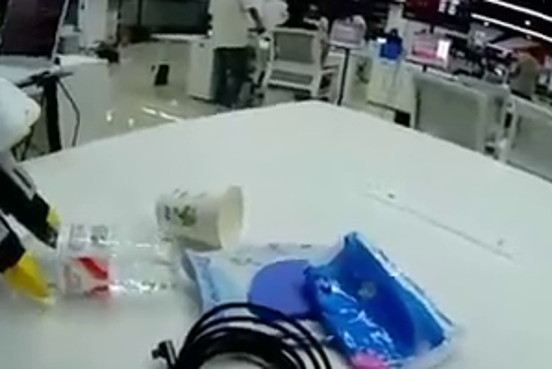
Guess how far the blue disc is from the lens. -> Around 374mm.
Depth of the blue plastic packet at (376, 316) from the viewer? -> Around 330mm.
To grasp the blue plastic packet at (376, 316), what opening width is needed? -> I'd say 83mm.
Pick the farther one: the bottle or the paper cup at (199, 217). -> The paper cup is further.
